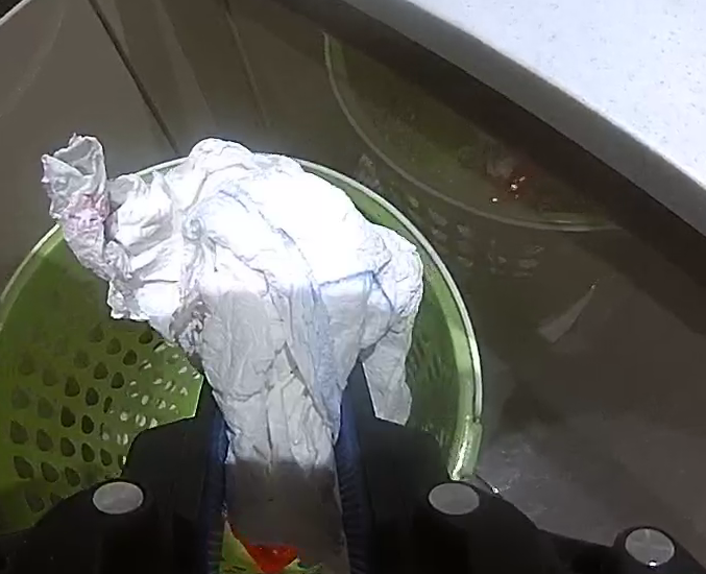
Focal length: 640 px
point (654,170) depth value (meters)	0.161
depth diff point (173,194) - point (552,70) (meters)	-0.047
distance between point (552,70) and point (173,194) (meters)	0.111
